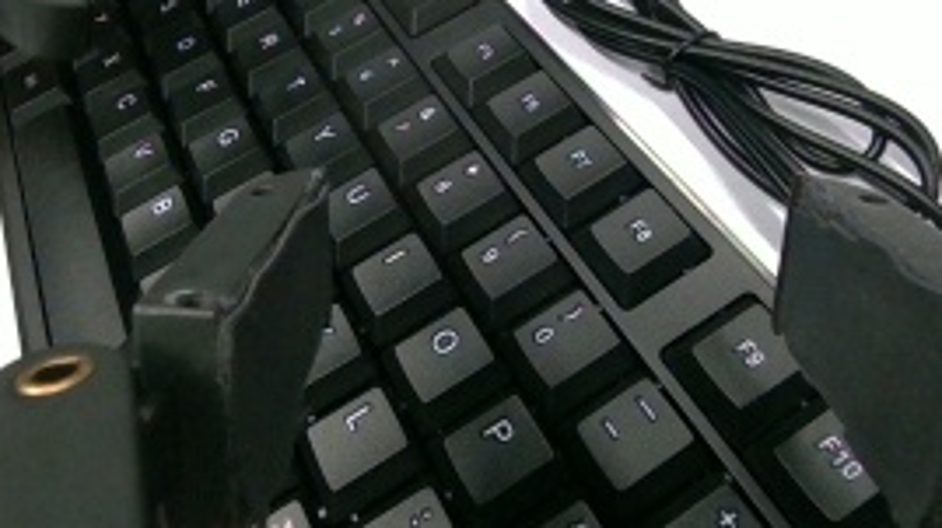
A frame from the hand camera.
- width (one of the keys): 0.6 in
